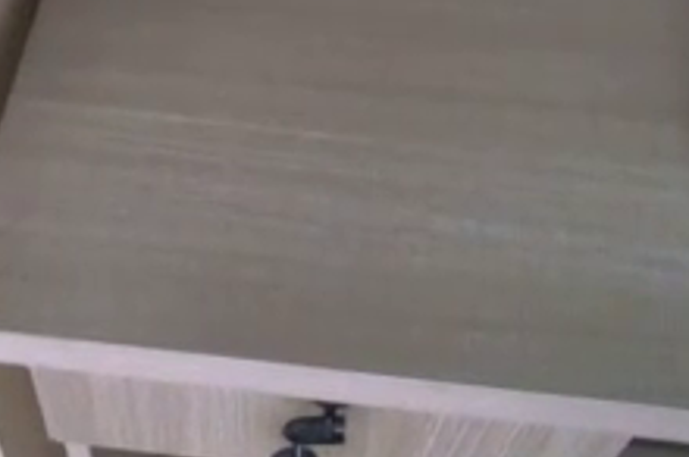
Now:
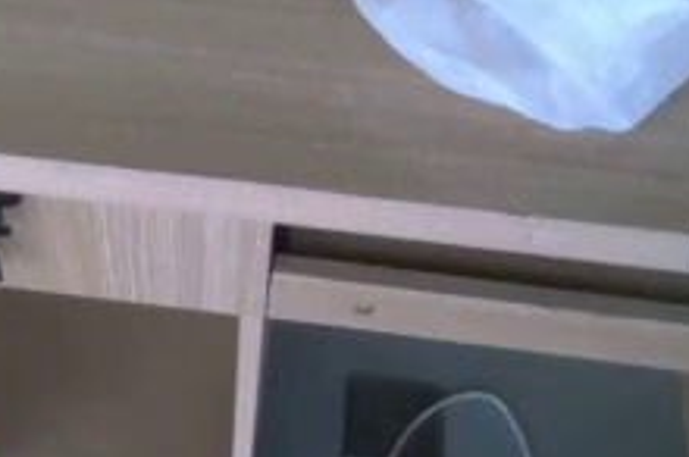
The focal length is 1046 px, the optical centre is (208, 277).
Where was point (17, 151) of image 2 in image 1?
[382, 370]
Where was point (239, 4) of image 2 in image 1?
[585, 176]
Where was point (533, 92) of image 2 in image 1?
out of view
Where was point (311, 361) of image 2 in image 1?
hidden
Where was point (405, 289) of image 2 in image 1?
out of view
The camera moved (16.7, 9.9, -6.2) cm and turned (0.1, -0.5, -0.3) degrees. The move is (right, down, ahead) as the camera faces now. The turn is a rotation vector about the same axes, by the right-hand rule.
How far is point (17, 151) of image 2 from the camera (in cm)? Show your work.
Same point in image 1: (382, 370)
Lens distortion: small
Corrected for the turn = (382, 370) rotated by (-0.1, 0.5, 0.3) degrees = (391, 373)
Disparity in x = 391 - 17 = 374 px
Pixels from centre = 391 - 208 = 183 px
Depth = (focal length · move right - pixels from centre · move ahead) / disparity = (1046 · 16.7 - 183 · (-6.2)) / 374 = (17468.2 - (-1134.6)) / 374 = 18602.8 / 374 = 49.7 cm
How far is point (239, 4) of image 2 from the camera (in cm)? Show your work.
Same point in image 1: (585, 176)
Lens distortion: small
Corrected for the turn = (585, 176) rotated by (-0.1, 0.5, 0.3) degrees = (596, 180)
Disparity in x = 596 - 239 = 357 px
Pixels from centre = 596 - 208 = 388 px
Depth = (focal length · move right - pixels from centre · move ahead) / disparity = (1046 · 16.7 - 388 · (-6.2)) / 357 = (17468.2 - (-2405.6)) / 357 = 19873.8 / 357 = 55.7 cm
